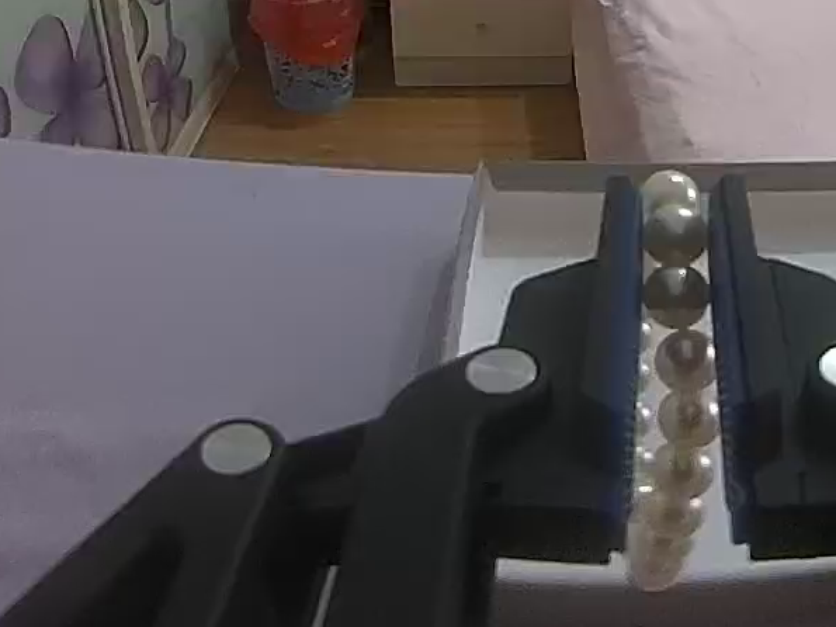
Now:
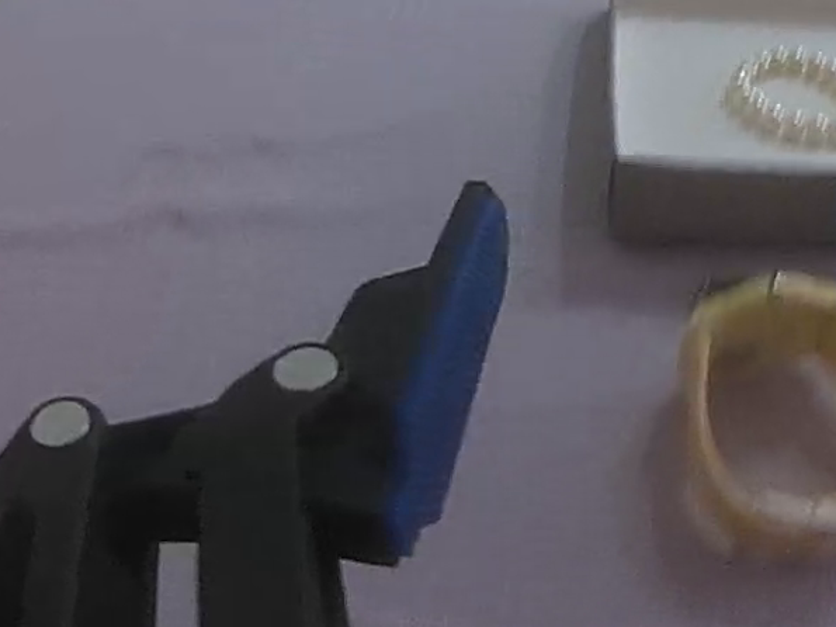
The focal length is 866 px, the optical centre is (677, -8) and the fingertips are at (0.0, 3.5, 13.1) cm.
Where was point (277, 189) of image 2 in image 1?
[79, 522]
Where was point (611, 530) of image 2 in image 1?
out of view
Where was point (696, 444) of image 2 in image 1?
out of view
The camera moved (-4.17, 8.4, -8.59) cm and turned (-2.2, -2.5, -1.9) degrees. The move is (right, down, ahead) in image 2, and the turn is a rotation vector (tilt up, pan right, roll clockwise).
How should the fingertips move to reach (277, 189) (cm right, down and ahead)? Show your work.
Match in image 1: (79, 522)
Lens distortion: too large to triangulate
Depth by eye ≈ 28.9 cm
Right of the camera ≈ -14.8 cm
Down from the camera ≈ 7.3 cm
Offset = (right, down, depth) - fingertips = (-14.8, 7.3, 28.9) - (0.0, 3.5, 13.1) = (-14.8, 3.8, 15.8) cm
Would the fingertips close on that exact spot? no
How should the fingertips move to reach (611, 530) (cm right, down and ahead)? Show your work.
Match in image 1: out of view, so can't triangulate
Depth by eye ≈ 18.0 cm
Right of the camera ≈ -1.6 cm
Down from the camera ≈ 13.0 cm
Offset = (right, down, depth) - fingertips = (-1.6, 13.0, 18.0) - (0.0, 3.5, 13.1) = (-1.6, 9.5, 4.9) cm
Would the fingertips close on that exact spot? no
